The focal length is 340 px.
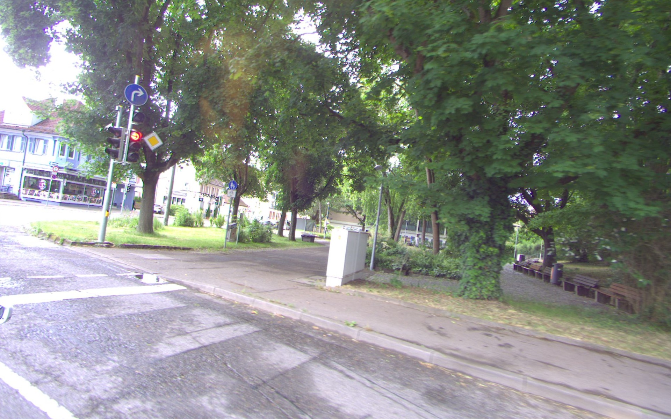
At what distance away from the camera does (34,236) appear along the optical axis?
10792mm

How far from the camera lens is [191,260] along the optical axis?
405 inches

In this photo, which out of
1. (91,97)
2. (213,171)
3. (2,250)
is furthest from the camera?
(213,171)

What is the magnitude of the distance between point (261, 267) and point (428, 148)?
5980 millimetres

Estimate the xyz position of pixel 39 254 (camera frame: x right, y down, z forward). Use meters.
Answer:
(-6.78, 0.78, 7.86)

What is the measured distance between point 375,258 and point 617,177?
368 inches

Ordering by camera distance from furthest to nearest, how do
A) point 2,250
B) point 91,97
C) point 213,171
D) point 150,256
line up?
point 213,171 > point 91,97 > point 150,256 > point 2,250

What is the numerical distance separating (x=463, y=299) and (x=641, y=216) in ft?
12.2

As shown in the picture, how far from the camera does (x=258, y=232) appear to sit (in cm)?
2142

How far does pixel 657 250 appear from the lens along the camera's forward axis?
7.00 meters

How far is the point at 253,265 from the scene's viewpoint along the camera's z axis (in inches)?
423

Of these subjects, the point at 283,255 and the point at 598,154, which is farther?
the point at 283,255

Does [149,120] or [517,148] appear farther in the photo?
[149,120]

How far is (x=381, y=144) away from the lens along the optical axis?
9.50m

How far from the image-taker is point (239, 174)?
99.8 feet

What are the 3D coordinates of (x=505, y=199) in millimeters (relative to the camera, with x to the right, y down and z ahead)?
(3973, -450, 8149)

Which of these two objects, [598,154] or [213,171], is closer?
[598,154]

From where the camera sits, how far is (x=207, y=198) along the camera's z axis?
61312 millimetres

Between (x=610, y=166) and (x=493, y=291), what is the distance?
11.7ft

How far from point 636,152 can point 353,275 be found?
6177 millimetres

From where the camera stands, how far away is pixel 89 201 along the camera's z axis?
122ft

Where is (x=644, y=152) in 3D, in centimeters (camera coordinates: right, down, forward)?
(576, -119, 645)

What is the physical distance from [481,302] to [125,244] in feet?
33.9
